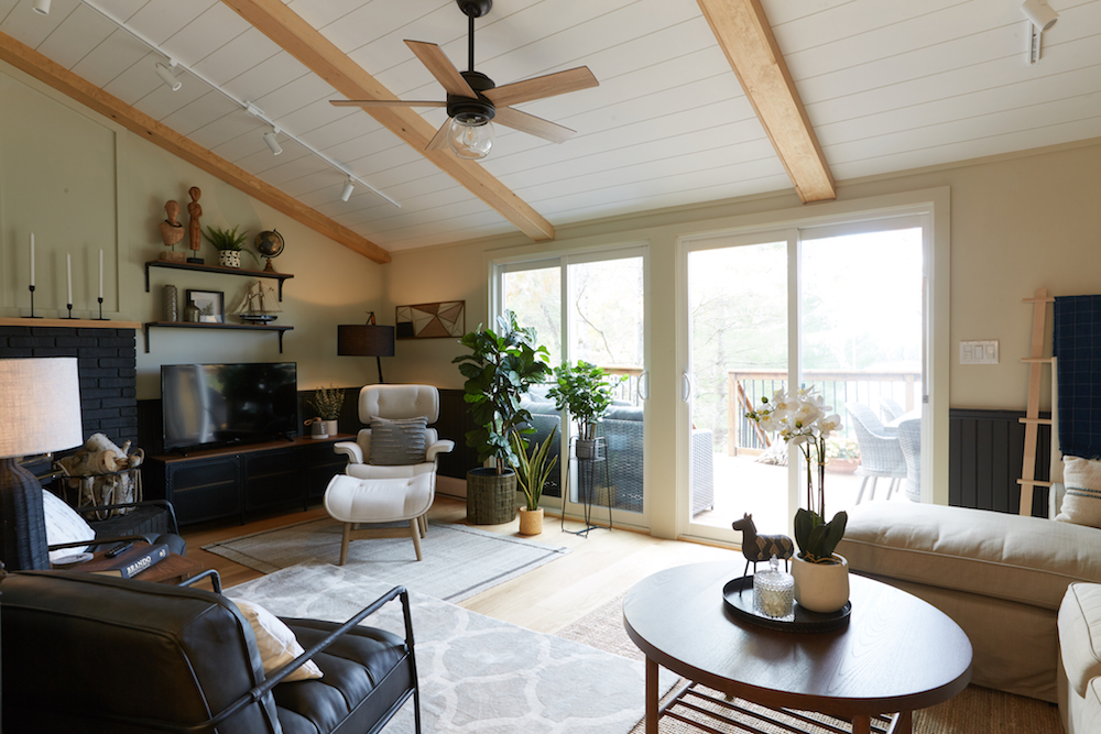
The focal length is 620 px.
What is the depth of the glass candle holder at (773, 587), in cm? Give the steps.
Edges: (775, 556), (775, 618)
Physical size ≈ 17.6 cm
Size in the image = 618 - 556 = 62 px
Depth = focal length × physical size / size in the image = 620 × 17.6 / 62 = 176.0 cm
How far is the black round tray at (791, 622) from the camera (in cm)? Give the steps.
Edges: (722, 589), (848, 621)
Physical size ≈ 36.4 cm
Size in the image = √((848 - 722)² + (621 - 589)²) = 130 px
Depth = focal length × physical size / size in the image = 620 × 36.4 / 130 = 173.6 cm
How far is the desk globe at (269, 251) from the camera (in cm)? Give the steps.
Edges: (270, 230), (269, 272)
Physical size ≈ 33.6 cm
Size in the image = √((270 - 269)² + (272 - 230)²) = 42 px
Depth = focal length × physical size / size in the image = 620 × 33.6 / 42 = 496.0 cm
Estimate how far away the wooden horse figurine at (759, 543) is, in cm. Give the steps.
Edges: (747, 513), (765, 561)
Physical size ≈ 15.9 cm
Size in the image = √((765 - 747)² + (561 - 513)²) = 51 px
Depth = focal length × physical size / size in the image = 620 × 15.9 / 51 = 193.3 cm
